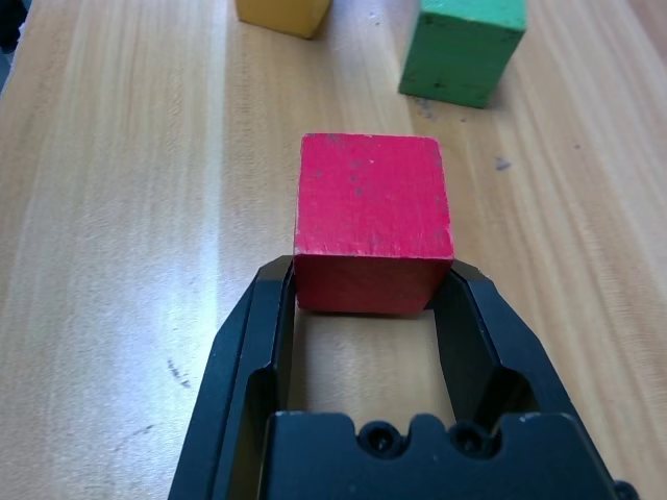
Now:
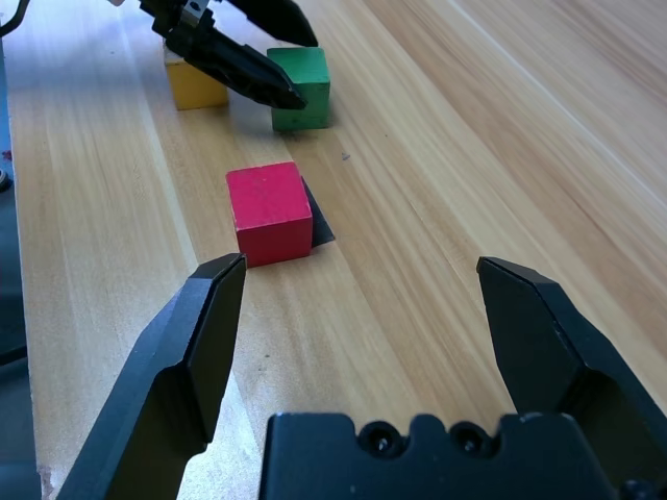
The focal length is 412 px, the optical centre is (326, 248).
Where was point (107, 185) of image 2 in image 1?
[130, 114]
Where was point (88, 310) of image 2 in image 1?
[25, 310]
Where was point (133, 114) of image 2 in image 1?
[204, 17]
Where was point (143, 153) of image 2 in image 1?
[196, 78]
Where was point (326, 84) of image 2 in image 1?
[516, 34]
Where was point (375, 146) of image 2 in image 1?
[555, 159]
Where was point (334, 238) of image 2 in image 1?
hidden
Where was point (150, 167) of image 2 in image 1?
[199, 101]
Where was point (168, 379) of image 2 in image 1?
on the gripper
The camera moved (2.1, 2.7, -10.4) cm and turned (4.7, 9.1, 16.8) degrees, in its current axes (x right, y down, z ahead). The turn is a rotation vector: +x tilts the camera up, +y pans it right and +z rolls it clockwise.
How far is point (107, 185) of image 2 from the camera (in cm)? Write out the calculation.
Same point in image 1: (130, 114)
Lens distortion: small
Without the rotation = (130, 114) rotated by (-4.7, -9.1, -16.8) degrees = (19, 215)
Parallax in x = 19 - 107 = -88 px
Pixels from centre = 19 - 326 = -307 px
Depth = (focal length * move right - pixels from centre * move ahead) / parallax = (412 * 2.1 - (-307) * (-10.4)) / (-88) = (865.2 - 3192.8) / (-88) = -2327.6 / (-88) = 26.4 cm
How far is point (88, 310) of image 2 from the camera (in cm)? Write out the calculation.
Same point in image 1: (25, 310)
Lens distortion: small
Without the rotation = (25, 310) rotated by (-4.7, -9.1, -16.8) degrees = (-56, 466)
Parallax in y = 466 - 310 = 156 px
Pixels from centre = 466 - 248 = 218 px
Depth = (focal length * move down - pixels from centre * move ahead) / parallax = (412 * 2.7 - 218 * (-10.4)) / 156 = (1112.4 - (-2267.2)) / 156 = 3379.6 / 156 = 21.7 cm
